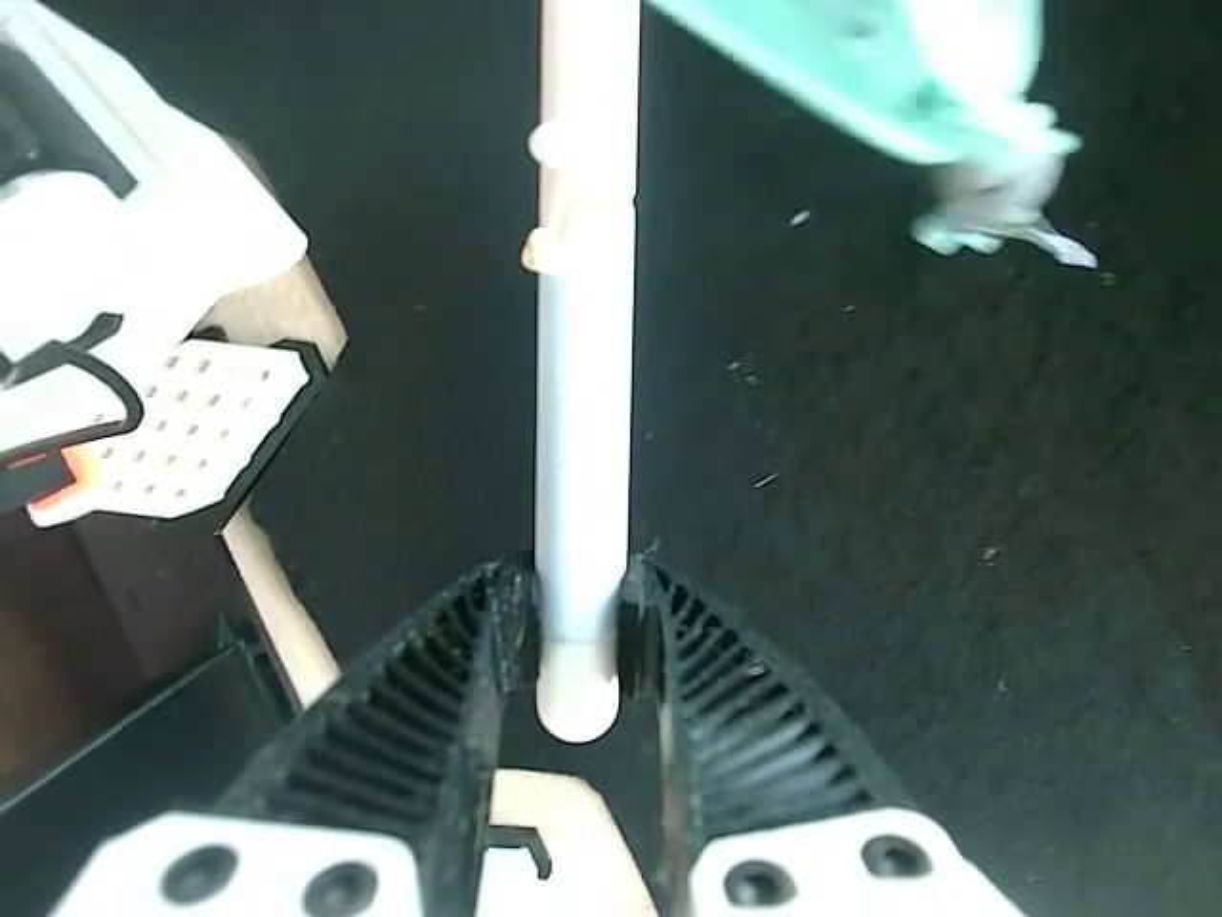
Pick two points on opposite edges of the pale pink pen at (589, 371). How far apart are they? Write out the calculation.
Actual size ≈ 1.4 cm
Opposite edges: (537, 370), (630, 372)
Apparent size = √((630 - 537)² + (372 - 370)²) = 93 px
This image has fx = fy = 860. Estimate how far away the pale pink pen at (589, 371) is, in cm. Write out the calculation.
Distance from the camera = focal length · actual size / apparent size = 860 · 1.4 / 93 = 12.9 cm
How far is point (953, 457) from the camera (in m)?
0.293
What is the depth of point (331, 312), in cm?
27.8
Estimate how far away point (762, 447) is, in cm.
28.9
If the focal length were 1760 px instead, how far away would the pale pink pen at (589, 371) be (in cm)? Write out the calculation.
Distance from the camera = focal length · actual size / apparent size = 1760 · 1.4 / 93 = 26.5 cm
